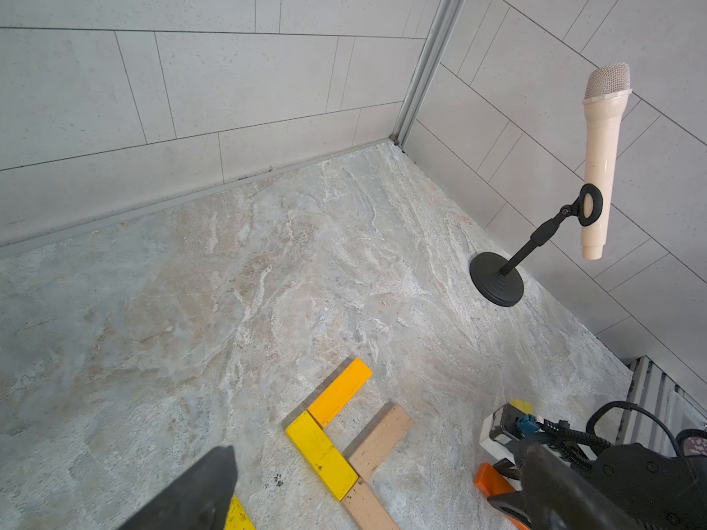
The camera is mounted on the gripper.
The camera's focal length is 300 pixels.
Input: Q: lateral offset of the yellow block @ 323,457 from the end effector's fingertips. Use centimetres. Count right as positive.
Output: -6
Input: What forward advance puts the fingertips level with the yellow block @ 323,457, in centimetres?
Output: 15
